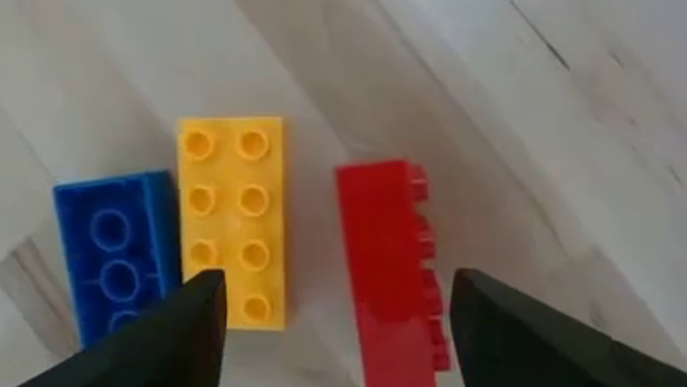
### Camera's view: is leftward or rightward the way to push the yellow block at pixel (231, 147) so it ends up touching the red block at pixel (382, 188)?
Rightward.

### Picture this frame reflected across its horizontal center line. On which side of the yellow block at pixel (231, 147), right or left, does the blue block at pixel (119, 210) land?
Left.

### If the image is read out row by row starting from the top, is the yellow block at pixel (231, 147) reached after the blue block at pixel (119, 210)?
No.

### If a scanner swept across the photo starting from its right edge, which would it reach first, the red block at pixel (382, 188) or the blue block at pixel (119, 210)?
The red block.

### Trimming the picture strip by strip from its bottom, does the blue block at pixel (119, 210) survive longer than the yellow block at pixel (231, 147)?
No.

